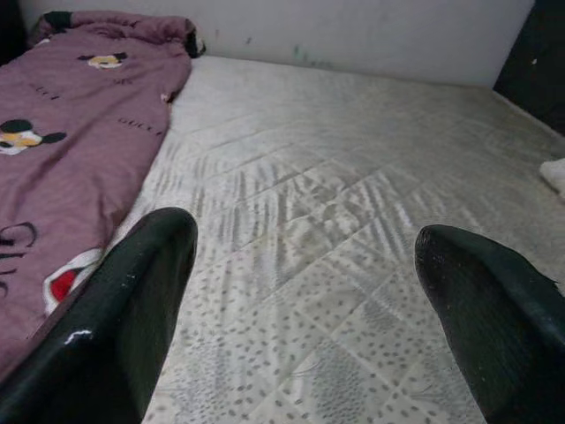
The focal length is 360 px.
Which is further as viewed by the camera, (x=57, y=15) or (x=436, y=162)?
(x=57, y=15)

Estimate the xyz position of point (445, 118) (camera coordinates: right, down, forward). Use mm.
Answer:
(506, -293, 1127)

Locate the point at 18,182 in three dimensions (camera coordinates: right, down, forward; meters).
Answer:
(-0.419, -0.047, 0.564)

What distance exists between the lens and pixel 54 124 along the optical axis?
0.742 meters

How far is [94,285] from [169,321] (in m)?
0.026

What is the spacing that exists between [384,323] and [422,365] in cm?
6.6

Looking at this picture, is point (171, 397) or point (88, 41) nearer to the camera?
point (171, 397)

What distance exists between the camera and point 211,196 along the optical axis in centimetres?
64.7

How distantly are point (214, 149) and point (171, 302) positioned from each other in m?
0.724

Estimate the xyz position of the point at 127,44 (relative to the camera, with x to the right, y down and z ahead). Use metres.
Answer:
(-0.498, -0.531, 1.138)

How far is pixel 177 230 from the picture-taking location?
8.9cm

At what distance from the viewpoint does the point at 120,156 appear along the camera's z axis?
26.22 inches

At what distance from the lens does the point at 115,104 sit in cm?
83.4

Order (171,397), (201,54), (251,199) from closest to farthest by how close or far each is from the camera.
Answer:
1. (171,397)
2. (251,199)
3. (201,54)

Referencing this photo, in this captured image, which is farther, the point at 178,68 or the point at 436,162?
the point at 178,68

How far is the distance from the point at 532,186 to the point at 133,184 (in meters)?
0.875

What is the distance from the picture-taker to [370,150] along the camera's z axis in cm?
87.5

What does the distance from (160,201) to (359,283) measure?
1.173 feet

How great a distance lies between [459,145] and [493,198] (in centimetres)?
25.3

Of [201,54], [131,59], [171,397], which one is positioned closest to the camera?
[171,397]

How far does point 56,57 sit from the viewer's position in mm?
1000

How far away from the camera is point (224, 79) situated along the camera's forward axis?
1131 mm

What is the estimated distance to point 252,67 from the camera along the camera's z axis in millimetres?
1262
